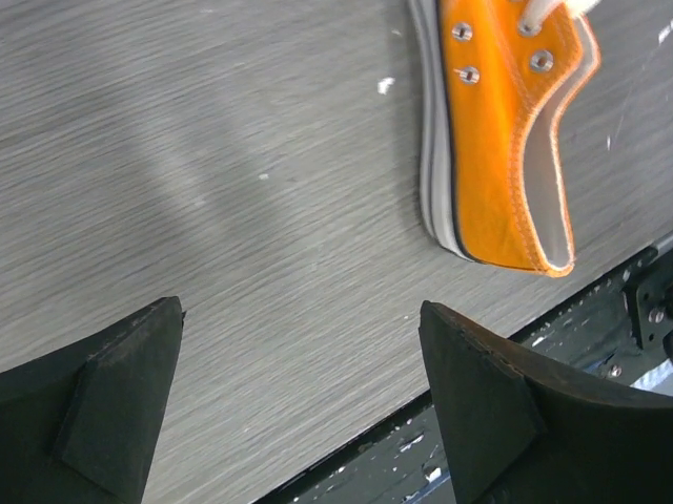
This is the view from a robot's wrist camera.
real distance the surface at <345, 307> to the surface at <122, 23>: 7.0 inches
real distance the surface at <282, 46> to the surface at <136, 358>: 6.6 inches
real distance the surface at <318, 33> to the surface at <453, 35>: 2.6 inches
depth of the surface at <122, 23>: 7.3 inches
